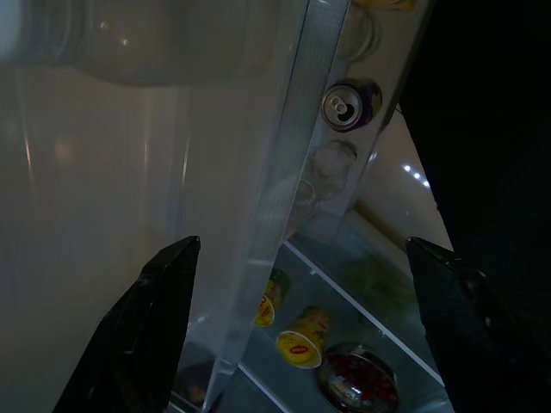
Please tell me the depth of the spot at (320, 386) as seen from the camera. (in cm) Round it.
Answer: roughly 64 cm
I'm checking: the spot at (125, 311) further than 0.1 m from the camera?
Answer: no
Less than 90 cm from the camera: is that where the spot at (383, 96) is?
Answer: yes
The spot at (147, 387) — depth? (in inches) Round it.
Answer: roughly 3 in
